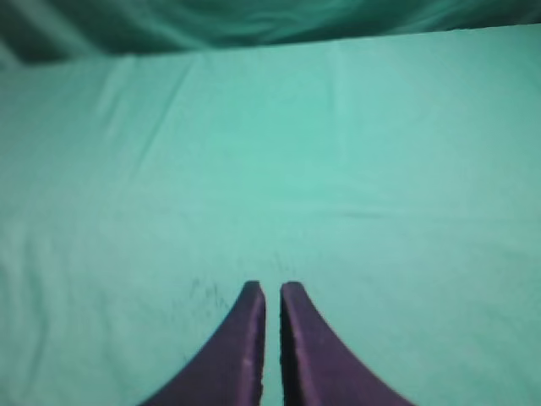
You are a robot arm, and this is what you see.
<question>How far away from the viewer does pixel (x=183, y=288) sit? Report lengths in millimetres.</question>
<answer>Approximately 376 millimetres.</answer>
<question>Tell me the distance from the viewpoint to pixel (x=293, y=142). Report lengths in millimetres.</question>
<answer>I'd say 498 millimetres.</answer>
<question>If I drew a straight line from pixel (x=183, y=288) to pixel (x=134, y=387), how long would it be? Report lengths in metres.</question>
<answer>I'd say 0.087 metres.</answer>
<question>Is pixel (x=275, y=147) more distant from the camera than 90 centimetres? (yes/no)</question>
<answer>No.</answer>
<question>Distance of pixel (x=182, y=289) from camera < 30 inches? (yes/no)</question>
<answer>Yes.</answer>
